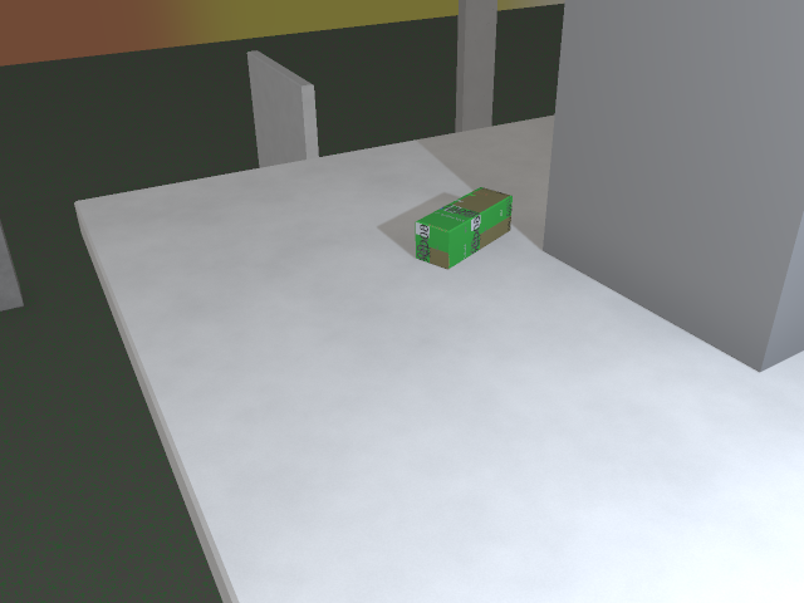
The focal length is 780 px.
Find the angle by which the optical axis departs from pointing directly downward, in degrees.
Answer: 60
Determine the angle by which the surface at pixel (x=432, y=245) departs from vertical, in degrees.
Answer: 0
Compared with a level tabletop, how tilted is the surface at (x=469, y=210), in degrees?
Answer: 1
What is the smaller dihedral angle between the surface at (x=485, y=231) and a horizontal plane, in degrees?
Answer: 90
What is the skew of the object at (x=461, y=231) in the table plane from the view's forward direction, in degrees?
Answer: 39
